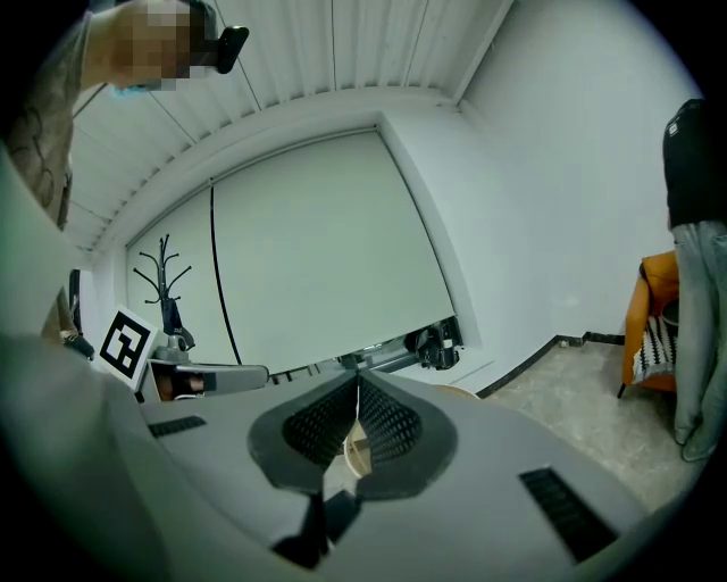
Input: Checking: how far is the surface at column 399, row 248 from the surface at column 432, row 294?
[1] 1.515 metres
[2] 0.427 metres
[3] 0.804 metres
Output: 2
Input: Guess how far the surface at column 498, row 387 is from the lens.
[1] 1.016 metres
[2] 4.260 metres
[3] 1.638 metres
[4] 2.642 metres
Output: 1
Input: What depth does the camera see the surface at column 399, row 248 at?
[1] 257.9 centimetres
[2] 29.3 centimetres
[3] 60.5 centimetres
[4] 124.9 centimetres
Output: 4
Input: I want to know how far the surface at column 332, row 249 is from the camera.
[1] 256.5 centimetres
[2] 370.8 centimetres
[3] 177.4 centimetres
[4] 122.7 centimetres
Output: 4
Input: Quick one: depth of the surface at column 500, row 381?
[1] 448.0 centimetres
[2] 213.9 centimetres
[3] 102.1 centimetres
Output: 3
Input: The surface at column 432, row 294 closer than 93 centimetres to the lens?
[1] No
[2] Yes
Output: 1
